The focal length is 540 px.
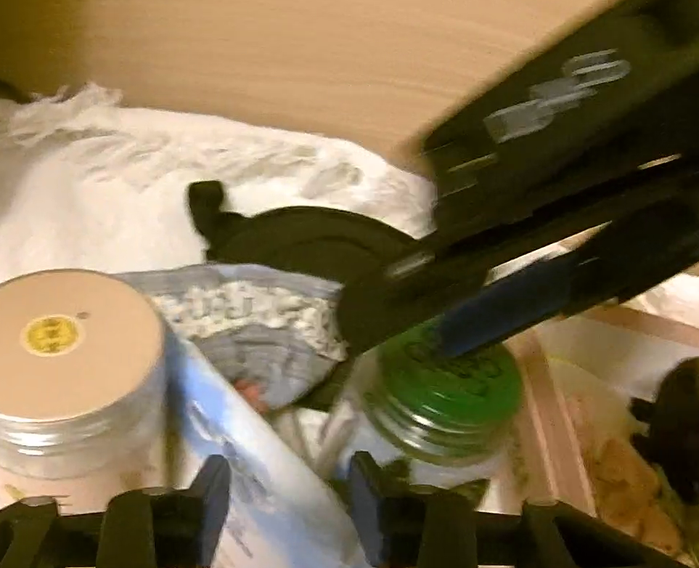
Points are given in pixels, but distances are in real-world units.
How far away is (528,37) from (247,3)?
173mm

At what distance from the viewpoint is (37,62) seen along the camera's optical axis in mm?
258

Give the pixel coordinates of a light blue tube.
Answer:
(275,496)

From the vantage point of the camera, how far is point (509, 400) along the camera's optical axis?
174mm

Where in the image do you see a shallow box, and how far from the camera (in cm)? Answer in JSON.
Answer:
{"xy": [558, 438], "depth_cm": 19.8}

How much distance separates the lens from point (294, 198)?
0.286m

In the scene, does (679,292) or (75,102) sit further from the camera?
(679,292)

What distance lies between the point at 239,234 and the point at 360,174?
9.4 cm

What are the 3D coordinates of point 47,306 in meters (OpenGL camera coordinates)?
(-0.092, -0.005, -0.143)

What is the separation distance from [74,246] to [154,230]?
4.2 cm

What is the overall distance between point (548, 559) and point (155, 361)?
11.7 centimetres

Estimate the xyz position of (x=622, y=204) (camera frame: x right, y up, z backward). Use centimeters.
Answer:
(5.9, 1.8, -10.2)

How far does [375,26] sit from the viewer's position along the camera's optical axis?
287 mm

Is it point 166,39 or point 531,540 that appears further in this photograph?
point 166,39

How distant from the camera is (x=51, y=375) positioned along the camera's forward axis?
0.126m

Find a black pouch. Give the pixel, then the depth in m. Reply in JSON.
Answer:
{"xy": [297, 234], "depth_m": 0.250}

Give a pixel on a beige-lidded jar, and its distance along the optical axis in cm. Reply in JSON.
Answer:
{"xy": [54, 340], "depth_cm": 13.5}

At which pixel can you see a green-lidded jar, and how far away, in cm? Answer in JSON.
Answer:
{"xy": [449, 372], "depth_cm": 17.1}

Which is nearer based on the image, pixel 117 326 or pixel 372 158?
pixel 117 326

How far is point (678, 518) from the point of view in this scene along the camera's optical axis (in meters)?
0.213

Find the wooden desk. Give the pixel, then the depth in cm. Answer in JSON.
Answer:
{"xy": [246, 2], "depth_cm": 26.7}

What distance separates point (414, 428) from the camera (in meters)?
0.164

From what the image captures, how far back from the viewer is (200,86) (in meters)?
0.290
